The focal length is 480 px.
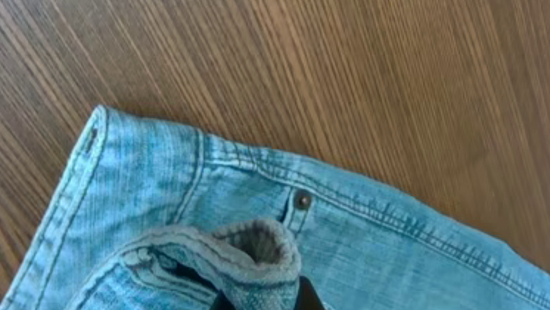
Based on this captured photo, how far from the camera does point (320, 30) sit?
8.35 inches

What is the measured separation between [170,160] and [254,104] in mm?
44

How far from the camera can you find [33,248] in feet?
0.59

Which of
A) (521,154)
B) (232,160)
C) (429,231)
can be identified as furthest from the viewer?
(521,154)

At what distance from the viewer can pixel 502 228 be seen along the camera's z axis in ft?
0.96

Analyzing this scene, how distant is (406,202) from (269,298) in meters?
0.18

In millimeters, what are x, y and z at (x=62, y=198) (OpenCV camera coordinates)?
(-79, 16, 178)

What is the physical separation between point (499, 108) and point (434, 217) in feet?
0.24

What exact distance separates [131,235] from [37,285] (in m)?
0.04

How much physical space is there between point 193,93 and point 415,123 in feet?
0.39

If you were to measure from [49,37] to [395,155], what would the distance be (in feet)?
0.55

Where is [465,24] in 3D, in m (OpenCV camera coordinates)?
(0.099, -0.068, 0.247)

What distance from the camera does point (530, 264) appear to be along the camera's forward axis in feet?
1.01

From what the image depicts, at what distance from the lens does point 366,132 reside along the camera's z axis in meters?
0.23

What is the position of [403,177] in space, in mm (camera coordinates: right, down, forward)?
(67, 12, 251)

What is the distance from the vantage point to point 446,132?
258mm

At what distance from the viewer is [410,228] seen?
0.26m

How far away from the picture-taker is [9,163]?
171mm

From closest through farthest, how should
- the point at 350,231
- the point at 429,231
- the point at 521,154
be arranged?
the point at 350,231 < the point at 429,231 < the point at 521,154

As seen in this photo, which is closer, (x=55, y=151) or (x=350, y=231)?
(x=55, y=151)

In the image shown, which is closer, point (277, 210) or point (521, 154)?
point (277, 210)

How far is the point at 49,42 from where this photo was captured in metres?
0.17
